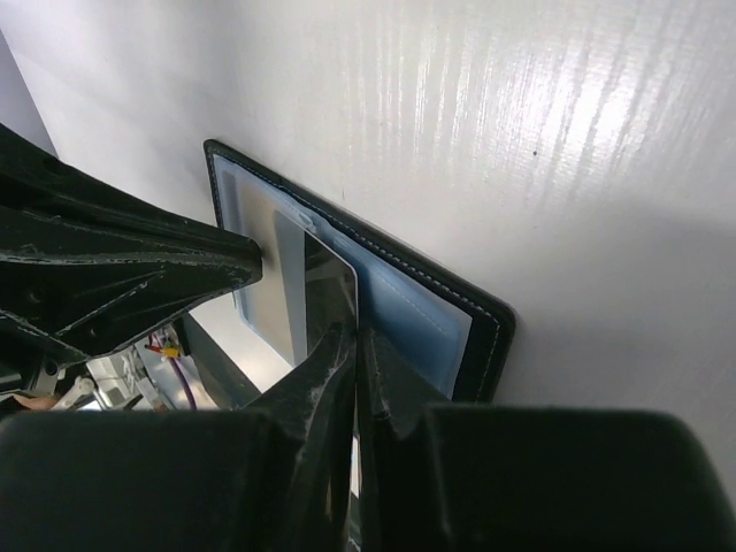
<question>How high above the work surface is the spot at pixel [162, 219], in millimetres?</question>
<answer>39</answer>
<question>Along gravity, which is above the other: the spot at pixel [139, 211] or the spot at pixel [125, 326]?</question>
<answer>spot at pixel [125, 326]</answer>
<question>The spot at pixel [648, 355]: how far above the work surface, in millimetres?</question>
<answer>0</answer>
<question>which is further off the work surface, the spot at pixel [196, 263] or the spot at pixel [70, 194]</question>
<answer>spot at pixel [70, 194]</answer>
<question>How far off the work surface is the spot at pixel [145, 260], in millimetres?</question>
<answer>51</answer>
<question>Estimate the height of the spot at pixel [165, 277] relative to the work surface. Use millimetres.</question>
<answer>46</answer>
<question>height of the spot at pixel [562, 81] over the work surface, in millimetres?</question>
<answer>0</answer>
